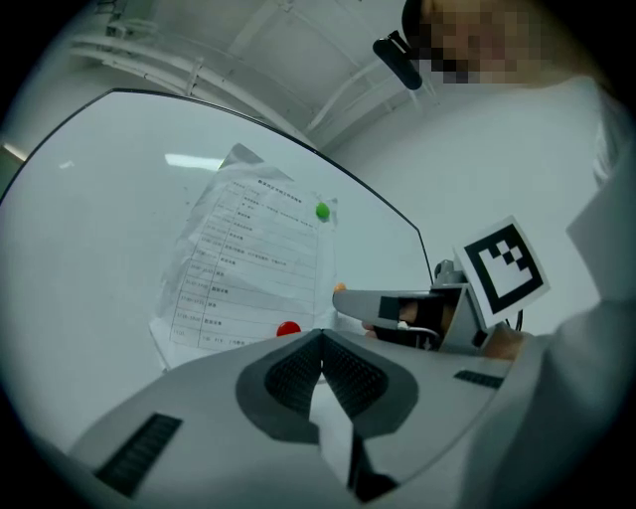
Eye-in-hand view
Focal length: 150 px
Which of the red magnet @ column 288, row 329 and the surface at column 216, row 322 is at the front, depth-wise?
It looks like the surface at column 216, row 322 is nearer.
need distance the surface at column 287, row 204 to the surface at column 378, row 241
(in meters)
Approximately 0.233 m.
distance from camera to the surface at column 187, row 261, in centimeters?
I'd estimate 12.3 cm.
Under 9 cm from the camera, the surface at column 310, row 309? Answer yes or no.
No
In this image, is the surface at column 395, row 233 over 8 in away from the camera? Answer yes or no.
Yes
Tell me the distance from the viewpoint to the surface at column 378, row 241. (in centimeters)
Maybe 34.9 cm.
